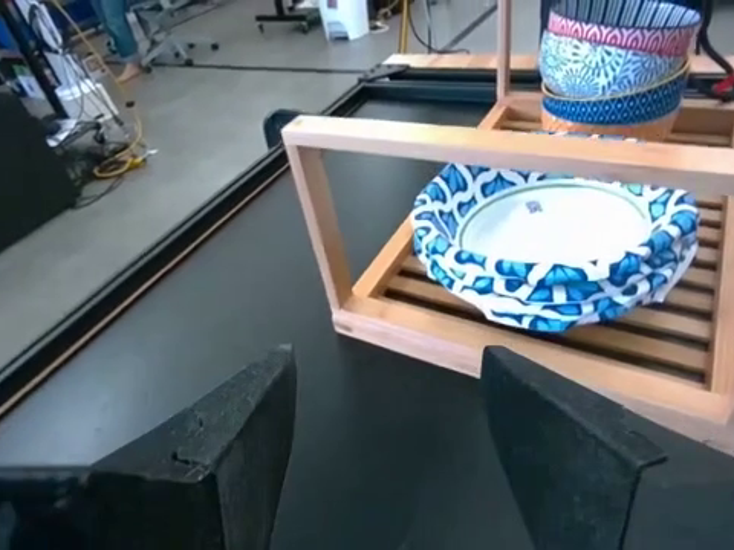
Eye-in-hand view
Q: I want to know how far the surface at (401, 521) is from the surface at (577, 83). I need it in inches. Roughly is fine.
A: 15in.
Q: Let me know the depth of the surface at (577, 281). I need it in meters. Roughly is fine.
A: 0.29m.
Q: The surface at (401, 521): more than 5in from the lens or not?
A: Yep.
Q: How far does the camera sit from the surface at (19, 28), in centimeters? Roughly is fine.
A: 273cm.
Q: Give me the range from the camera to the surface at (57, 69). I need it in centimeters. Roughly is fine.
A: 303cm.
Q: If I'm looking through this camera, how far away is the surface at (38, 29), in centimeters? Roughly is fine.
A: 275cm.
